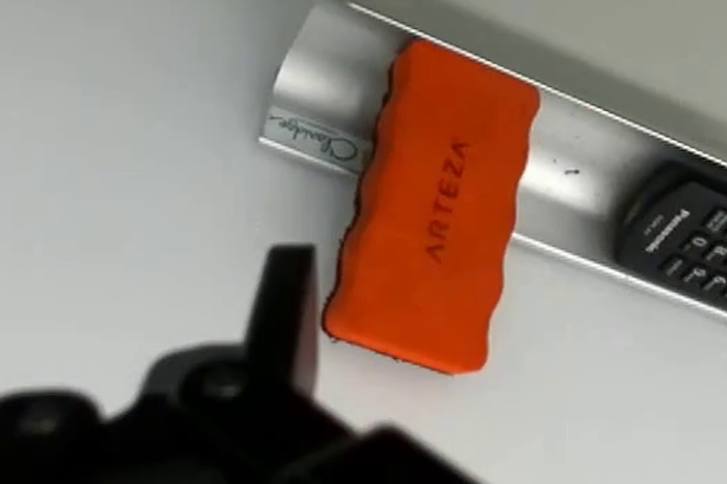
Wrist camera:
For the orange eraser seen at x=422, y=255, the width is 6 cm.
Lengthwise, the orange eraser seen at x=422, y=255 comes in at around 11 cm.
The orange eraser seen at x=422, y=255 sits 34 cm from the camera.
